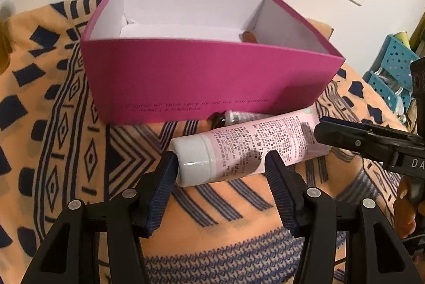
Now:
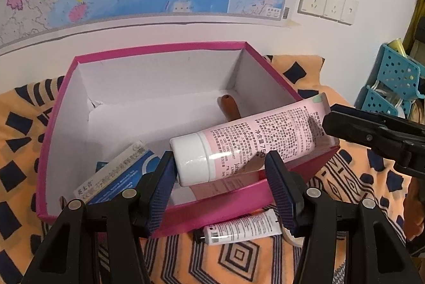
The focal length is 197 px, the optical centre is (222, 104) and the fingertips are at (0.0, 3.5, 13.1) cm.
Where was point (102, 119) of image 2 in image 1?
[133, 34]
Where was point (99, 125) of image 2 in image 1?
[131, 38]
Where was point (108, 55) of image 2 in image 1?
out of view
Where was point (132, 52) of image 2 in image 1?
out of view
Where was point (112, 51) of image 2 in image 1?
out of view
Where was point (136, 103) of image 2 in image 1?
[167, 26]
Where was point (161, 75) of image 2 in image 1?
[194, 4]
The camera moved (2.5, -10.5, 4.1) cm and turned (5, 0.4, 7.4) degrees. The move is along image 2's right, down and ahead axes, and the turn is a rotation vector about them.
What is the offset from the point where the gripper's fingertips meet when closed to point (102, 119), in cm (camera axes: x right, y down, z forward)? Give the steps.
Same point in image 1: (133, 34)
Lens distortion: too large to triangulate
Estimated depth ≈ 28.4 cm
Right of the camera ≈ -19.8 cm
Down from the camera ≈ 2.5 cm
From the fingertips = (right, down, depth) − fingertips = (-19.8, 2.5, 28.4) − (0.0, 3.5, 13.1) = (-19.8, -1.0, 15.3) cm
Between the fingers? no
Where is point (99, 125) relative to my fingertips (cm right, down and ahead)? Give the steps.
Same point in image 1: (131, 38)
Lens distortion: too large to triangulate
Estimated depth ≈ 27.5 cm
Right of the camera ≈ -19.9 cm
Down from the camera ≈ 3.3 cm
From the fingertips = (right, down, depth) − fingertips = (-19.9, 3.3, 27.5) − (0.0, 3.5, 13.1) = (-19.9, -0.2, 14.4) cm
Between the fingers? no
